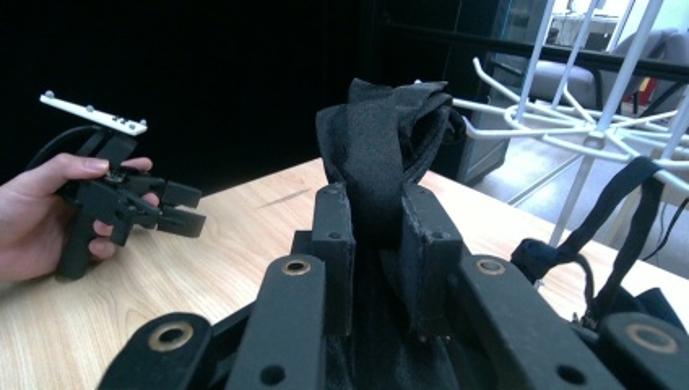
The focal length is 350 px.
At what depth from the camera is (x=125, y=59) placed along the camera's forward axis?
0.87m

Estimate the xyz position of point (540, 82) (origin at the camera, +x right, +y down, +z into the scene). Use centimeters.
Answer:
(150.5, -86.7, 267.1)

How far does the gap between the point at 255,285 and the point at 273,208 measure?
14.3cm

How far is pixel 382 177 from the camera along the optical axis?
0.10 metres

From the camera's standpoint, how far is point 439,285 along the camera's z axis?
0.08 m

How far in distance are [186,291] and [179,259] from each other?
53 millimetres

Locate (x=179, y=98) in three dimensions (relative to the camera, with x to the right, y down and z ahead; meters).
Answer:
(-0.466, -0.278, 1.002)

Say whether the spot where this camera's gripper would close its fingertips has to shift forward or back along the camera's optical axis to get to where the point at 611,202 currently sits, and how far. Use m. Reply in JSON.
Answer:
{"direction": "forward", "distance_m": 0.041}

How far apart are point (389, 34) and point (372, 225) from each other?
4.627ft

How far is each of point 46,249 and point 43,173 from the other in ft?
0.27

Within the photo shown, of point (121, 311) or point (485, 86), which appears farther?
point (485, 86)

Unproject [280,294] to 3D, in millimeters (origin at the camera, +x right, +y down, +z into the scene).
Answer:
(-11, 18, 63)

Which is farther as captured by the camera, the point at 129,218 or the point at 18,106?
the point at 18,106

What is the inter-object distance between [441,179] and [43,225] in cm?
50.4

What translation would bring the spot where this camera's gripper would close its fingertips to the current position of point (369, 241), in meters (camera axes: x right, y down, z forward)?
(-0.001, 0.005, -0.008)

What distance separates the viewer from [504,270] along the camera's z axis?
7.1cm

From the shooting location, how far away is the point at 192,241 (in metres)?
0.41

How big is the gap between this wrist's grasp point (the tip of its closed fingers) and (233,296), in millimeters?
274

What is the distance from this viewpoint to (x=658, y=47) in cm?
283.6

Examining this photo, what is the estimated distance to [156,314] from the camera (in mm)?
321

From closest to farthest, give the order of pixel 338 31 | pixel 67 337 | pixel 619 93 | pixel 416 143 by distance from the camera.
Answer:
pixel 416 143
pixel 619 93
pixel 67 337
pixel 338 31

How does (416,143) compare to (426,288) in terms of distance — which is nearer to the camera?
(426,288)

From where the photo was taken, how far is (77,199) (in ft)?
1.01

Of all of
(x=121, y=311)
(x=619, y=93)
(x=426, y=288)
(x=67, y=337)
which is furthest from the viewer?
(x=121, y=311)

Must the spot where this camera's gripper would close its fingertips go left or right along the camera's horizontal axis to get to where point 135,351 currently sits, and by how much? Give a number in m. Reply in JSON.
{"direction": "left", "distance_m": 0.041}

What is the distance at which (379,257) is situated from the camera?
10.3 centimetres

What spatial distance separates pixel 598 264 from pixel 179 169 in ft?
3.48
